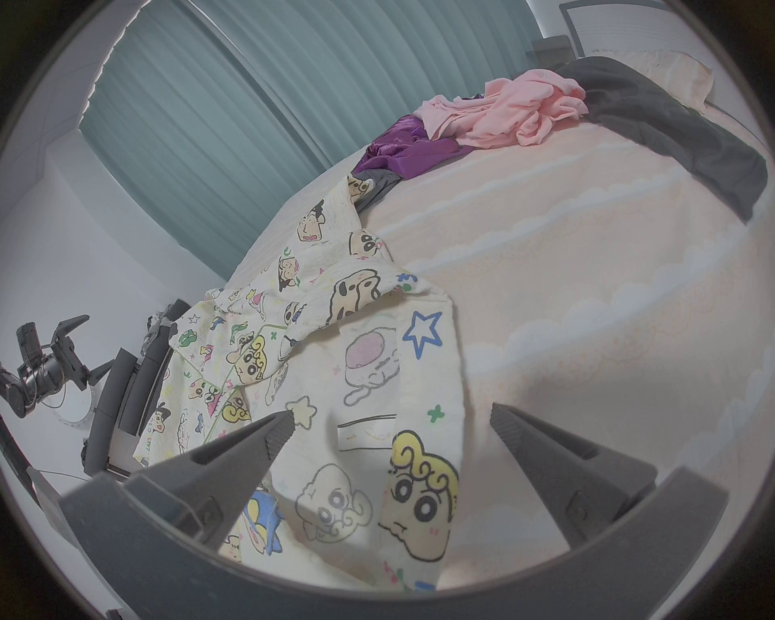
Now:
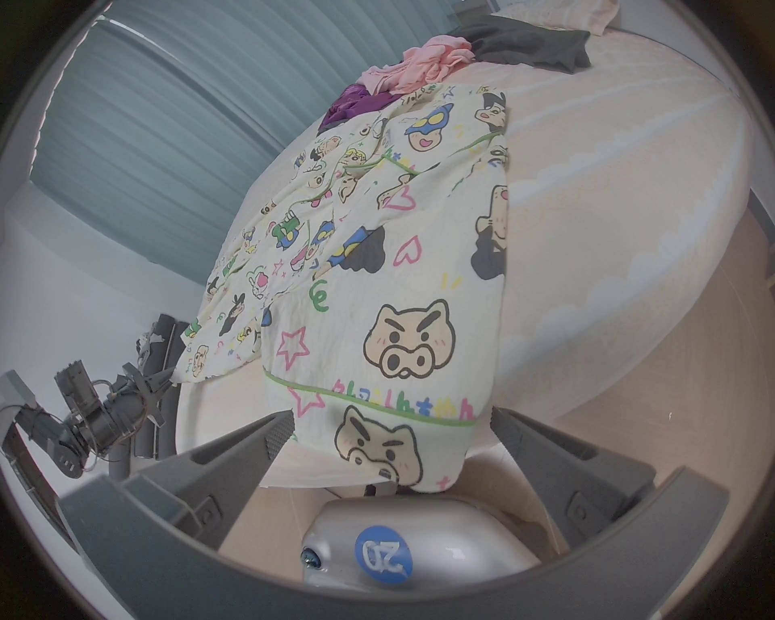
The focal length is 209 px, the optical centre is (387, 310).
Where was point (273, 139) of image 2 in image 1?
[322, 154]
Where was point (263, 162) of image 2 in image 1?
[307, 175]
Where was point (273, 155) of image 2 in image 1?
[318, 170]
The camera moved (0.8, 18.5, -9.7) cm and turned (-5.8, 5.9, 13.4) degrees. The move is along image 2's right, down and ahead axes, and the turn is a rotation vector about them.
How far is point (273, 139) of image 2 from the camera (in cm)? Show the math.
In image 1: (322, 154)
Lens distortion: too large to triangulate
Estimated depth ~ 107.3 cm
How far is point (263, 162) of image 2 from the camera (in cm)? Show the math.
In image 1: (307, 175)
Lens distortion: too large to triangulate
Estimated depth ~ 118.0 cm
